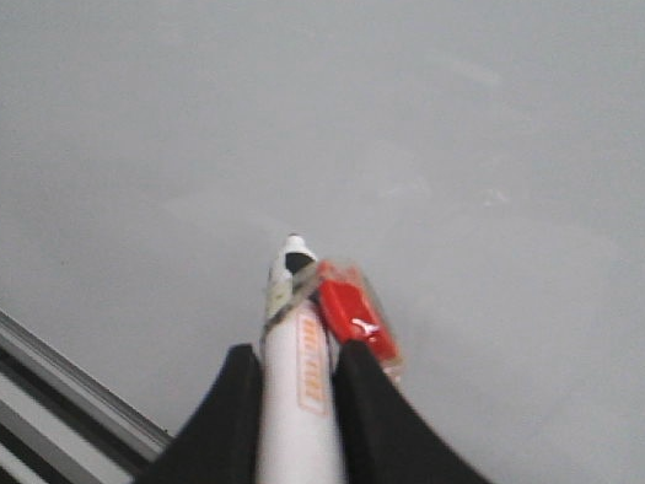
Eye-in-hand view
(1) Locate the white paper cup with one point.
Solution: There isn't a white paper cup in this view.
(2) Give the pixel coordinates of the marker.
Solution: (297, 363)
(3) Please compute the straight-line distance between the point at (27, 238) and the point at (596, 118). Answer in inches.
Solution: roughly 10.7 inches
